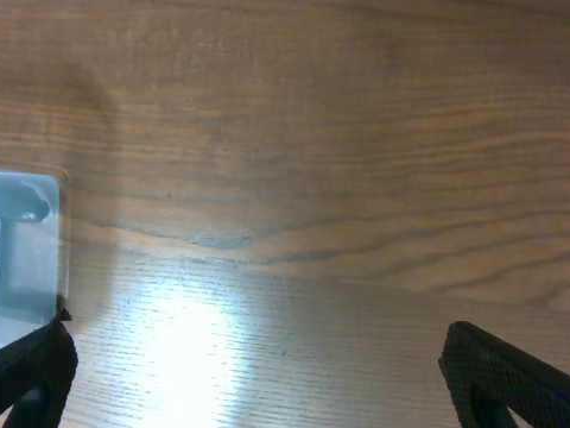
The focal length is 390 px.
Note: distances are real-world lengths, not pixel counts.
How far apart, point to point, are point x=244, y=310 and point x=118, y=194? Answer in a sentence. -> The segment joining point x=244, y=310 and point x=118, y=194 has a length of 0.138 metres.
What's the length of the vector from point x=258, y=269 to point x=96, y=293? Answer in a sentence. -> Taking depth into account, point x=258, y=269 and point x=96, y=293 are 0.141 metres apart.
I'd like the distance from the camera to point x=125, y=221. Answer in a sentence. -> The distance from the camera to point x=125, y=221 is 0.304 metres.
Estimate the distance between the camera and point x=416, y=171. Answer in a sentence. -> The image puts point x=416, y=171 at a depth of 0.283 metres.
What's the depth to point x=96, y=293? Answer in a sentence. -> The range from the camera to point x=96, y=293 is 0.314 metres.
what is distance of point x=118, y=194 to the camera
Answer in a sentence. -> In camera coordinates, point x=118, y=194 has a depth of 0.302 metres.
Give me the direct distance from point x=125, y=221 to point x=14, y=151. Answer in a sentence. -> As the crow flies, point x=125, y=221 to point x=14, y=151 is 0.112 metres.
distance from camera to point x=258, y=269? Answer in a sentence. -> Point x=258, y=269 sits 0.301 metres from the camera.
